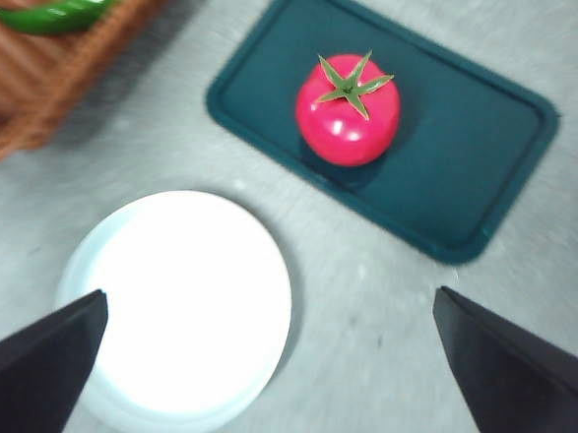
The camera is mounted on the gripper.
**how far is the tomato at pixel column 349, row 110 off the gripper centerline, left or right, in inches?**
right by 2.2in

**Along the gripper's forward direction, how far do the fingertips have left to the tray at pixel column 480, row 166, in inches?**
9.5in

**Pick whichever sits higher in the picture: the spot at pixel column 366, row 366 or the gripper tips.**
the gripper tips

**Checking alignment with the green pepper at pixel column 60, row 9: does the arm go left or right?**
left

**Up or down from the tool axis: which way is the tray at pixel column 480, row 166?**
down

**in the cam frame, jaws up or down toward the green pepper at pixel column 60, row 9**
up

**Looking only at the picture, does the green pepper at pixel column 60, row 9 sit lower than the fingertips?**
no

